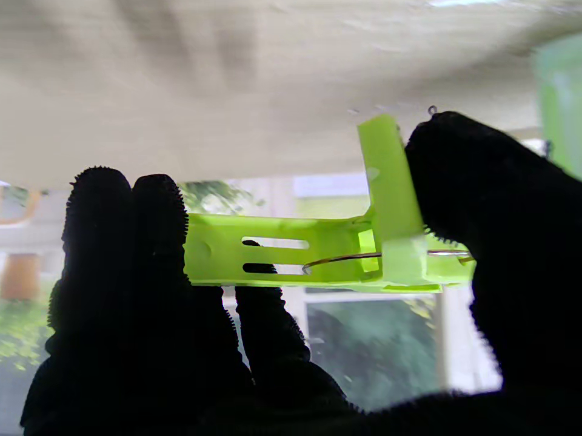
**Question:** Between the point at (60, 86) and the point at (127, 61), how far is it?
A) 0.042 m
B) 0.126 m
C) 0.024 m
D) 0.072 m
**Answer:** D) 0.072 m

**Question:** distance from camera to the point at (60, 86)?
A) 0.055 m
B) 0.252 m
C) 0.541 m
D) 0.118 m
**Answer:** B) 0.252 m

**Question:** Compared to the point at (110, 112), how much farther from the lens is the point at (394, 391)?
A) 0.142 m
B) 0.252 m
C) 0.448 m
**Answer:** B) 0.252 m

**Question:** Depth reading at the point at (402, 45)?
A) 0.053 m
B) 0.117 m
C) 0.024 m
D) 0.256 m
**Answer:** D) 0.256 m

